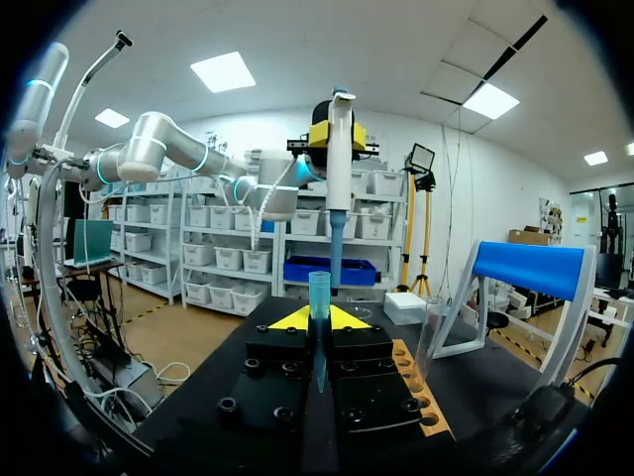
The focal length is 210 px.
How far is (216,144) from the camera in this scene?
250.7cm

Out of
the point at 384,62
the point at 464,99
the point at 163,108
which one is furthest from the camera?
the point at 163,108

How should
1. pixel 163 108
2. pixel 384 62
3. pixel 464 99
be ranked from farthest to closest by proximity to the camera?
pixel 163 108, pixel 464 99, pixel 384 62

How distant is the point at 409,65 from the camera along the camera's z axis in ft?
4.597

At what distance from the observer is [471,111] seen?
5.965ft

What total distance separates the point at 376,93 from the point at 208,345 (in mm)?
3088

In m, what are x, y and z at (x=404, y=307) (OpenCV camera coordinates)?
(0.242, 0.220, 0.545)

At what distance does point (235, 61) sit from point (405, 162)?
1940mm

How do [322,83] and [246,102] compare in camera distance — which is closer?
[322,83]

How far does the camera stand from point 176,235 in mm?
2434

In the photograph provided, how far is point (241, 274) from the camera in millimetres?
1972

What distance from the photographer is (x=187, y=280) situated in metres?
2.113

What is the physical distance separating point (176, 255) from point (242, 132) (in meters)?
1.916

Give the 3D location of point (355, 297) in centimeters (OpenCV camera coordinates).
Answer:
(37.6, 72.8, 221.6)

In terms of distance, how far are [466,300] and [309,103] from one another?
11.026 feet

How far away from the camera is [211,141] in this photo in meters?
2.507

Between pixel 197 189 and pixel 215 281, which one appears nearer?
pixel 197 189

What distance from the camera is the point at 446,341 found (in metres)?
0.417

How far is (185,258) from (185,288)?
38.2 centimetres

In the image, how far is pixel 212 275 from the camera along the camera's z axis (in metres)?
2.287

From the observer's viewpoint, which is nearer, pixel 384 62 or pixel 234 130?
pixel 384 62

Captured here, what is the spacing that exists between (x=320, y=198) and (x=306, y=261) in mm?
714

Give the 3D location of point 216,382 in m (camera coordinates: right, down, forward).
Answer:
(-0.182, 0.261, 0.259)
